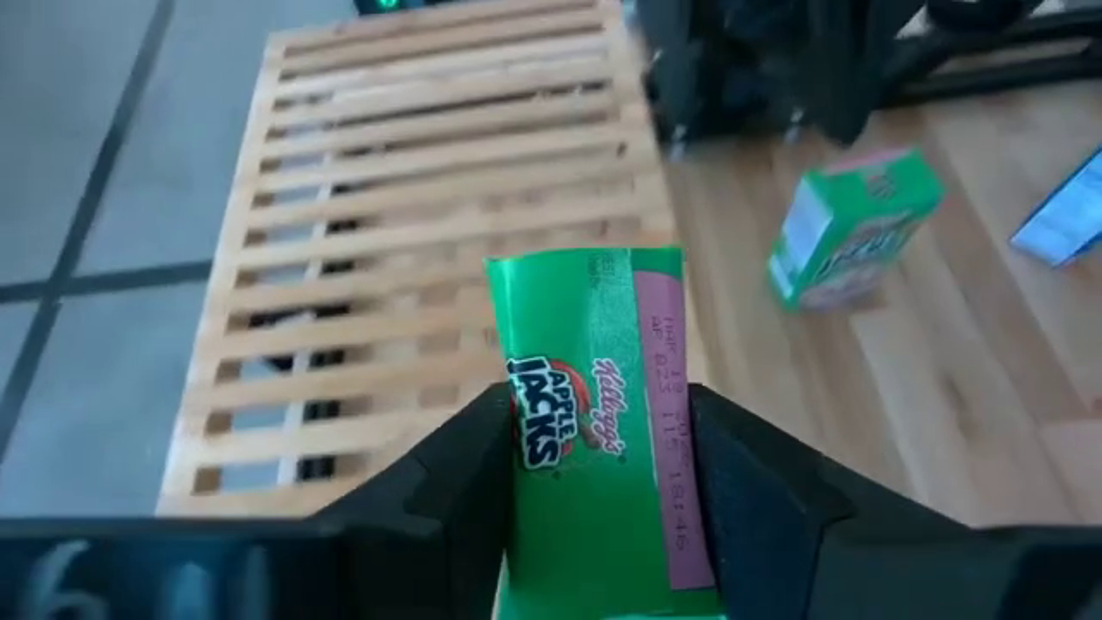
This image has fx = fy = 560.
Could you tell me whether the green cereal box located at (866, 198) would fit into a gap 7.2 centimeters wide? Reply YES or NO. NO
